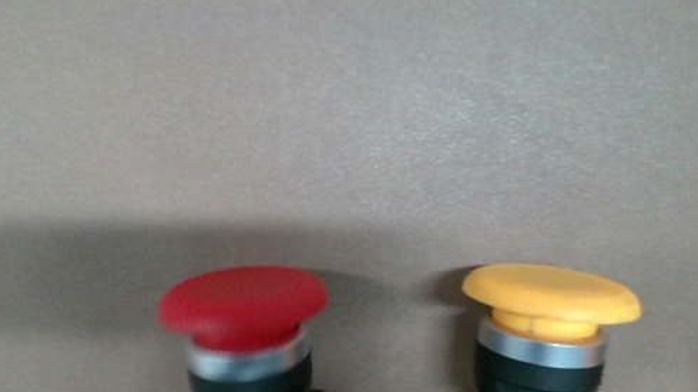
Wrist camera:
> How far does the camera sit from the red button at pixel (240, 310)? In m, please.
0.119 m.
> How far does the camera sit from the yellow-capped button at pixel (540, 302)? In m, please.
0.114 m.
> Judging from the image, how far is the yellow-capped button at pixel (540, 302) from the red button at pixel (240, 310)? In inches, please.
2.5 in.
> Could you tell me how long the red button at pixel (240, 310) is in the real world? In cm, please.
3.7 cm.
